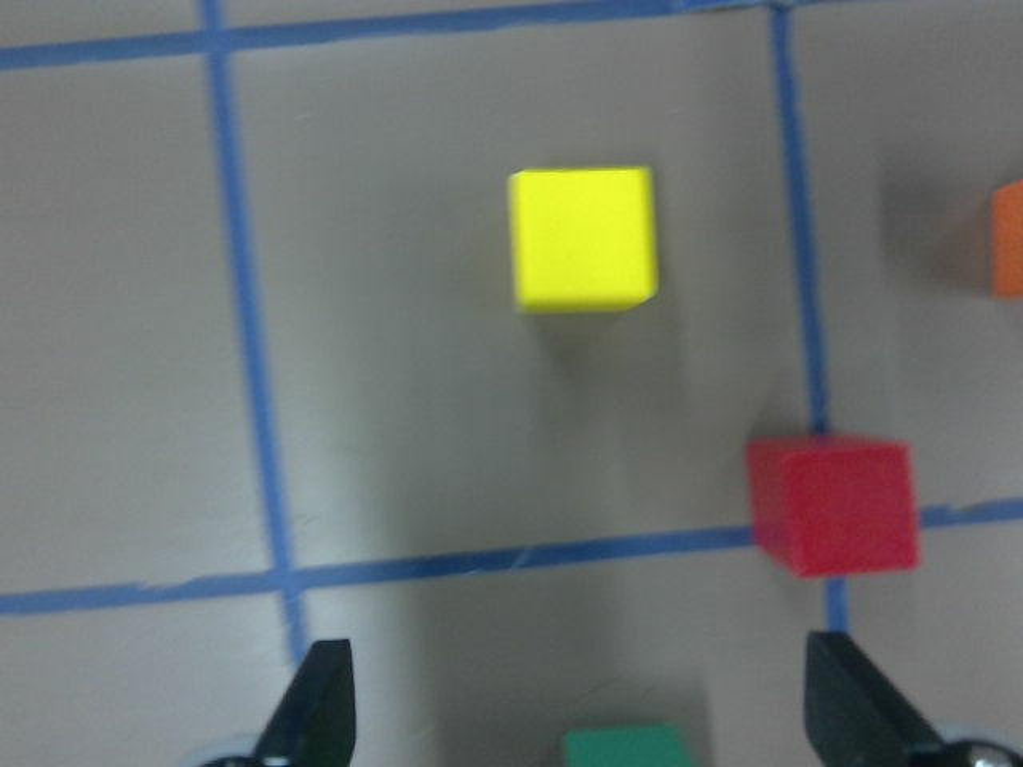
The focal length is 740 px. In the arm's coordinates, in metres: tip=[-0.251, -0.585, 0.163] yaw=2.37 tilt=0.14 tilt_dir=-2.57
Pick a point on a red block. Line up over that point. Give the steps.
Red block: at (833, 496)
Spot straight below the gripper: (535, 526)
Gap right in the image ≈ 0.111 m
Gap up in the image ≈ 0.016 m
Image right, in the arm's axes = (cos(yaw), sin(yaw)) = (cos(2.37), sin(2.37)) = (-0.717, 0.697)
Image up, in the arm's axes = (-sin(yaw), cos(yaw)) = (-0.697, -0.717)
Move = gap right · image right + gap up · image up = 0.111 · (-0.717, 0.697) + 0.016 · (-0.697, -0.717) = (-0.091, 0.066) m
Goal = tip + move = (-0.251, -0.585) + (-0.091, 0.066) = (-0.342, -0.519) m
Length of the move = √((-0.091)² + 0.066²) = 0.112 m
Lined up to begin with (within 0.02 m)? 0.112 ≥ 0.02, so no
